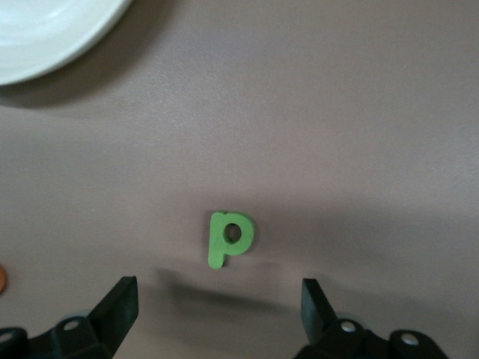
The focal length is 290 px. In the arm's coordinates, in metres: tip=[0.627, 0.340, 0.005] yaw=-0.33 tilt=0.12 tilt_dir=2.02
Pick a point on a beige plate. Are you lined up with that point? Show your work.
Beige plate: pixel (45, 30)
Spot straight below the gripper: (223, 281)
Error right in the picture ≈ -0.096 m
Error up in the picture ≈ 0.146 m
Picture right, in the arm's axes = (cos(yaw), sin(yaw)) = (cos(-0.33), sin(-0.33)) = (0.946, -0.324)
Picture up, in the arm's axes = (-sin(yaw), cos(yaw)) = (0.324, 0.946)
Move = error right × picture right + error up × picture up = -0.096 × (0.946, -0.324) + 0.146 × (0.324, 0.946) = (-0.044, 0.169) m
Goal = tip + move = (0.627, 0.340) + (-0.044, 0.169) = (0.583, 0.509) m
Distance to move = √((-0.044)² + 0.169²) = 0.175 m
Lined up (within 0.02 m)? 0.175 ≥ 0.02, so no
